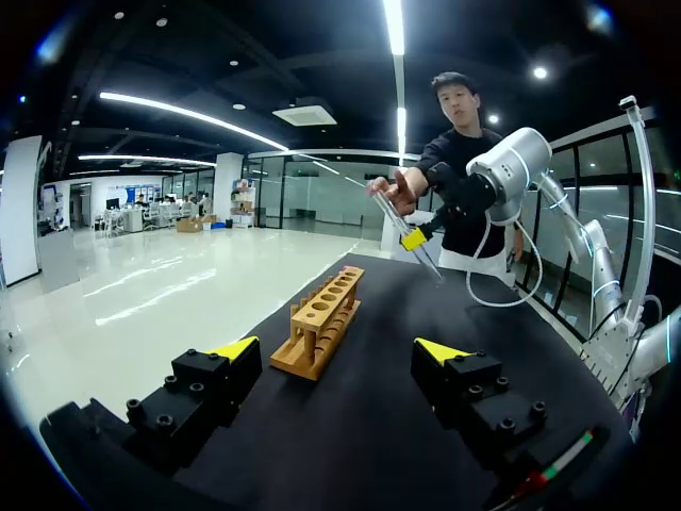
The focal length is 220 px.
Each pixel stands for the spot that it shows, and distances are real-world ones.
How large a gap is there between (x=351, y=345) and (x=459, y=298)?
396 mm

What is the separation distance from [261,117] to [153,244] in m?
3.743

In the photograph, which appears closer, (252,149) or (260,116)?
(260,116)

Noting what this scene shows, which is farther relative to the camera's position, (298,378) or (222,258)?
(222,258)

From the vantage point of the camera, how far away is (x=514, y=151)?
0.287m

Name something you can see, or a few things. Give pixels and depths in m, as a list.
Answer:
- rack (320,320): 0.251 m

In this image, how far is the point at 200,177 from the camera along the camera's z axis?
540.5cm

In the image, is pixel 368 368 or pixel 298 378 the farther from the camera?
pixel 368 368

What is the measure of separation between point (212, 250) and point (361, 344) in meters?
4.452

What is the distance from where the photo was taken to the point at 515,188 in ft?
0.984

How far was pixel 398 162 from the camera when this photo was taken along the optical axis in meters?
5.204

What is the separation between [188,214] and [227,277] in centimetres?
443.4

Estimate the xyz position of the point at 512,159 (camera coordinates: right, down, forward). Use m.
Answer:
(0.300, -0.181, 0.289)

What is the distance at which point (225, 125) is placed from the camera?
3.203 metres

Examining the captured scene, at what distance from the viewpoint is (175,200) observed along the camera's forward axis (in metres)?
5.287

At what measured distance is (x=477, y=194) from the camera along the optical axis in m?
0.308

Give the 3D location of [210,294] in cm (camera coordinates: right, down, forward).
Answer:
(-155.3, 39.8, 222.1)

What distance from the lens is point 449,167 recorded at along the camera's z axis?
1.058ft
